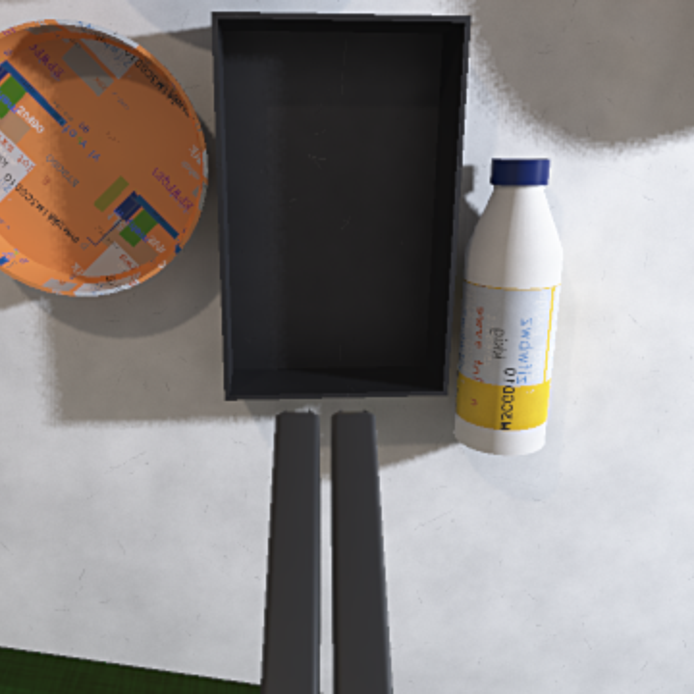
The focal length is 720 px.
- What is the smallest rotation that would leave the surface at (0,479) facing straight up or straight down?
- about 0°
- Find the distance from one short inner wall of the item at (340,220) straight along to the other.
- about 18.4 cm
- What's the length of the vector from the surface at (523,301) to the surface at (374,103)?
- about 13.2 cm
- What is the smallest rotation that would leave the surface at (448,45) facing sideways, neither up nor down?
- about 2°
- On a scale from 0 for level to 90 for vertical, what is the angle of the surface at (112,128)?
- about 0°
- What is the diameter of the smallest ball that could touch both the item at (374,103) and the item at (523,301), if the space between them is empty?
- about 1.1 cm
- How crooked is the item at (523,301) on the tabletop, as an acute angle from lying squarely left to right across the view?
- about 89°
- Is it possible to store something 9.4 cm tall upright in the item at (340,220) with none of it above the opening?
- no
